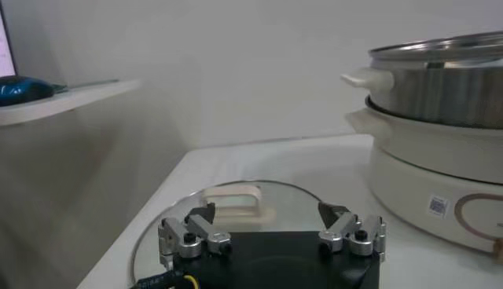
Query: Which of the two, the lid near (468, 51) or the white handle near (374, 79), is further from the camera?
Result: The white handle
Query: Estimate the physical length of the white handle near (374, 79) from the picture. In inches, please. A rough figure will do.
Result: 3 inches
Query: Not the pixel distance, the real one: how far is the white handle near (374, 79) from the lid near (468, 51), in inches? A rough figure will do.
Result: 4 inches
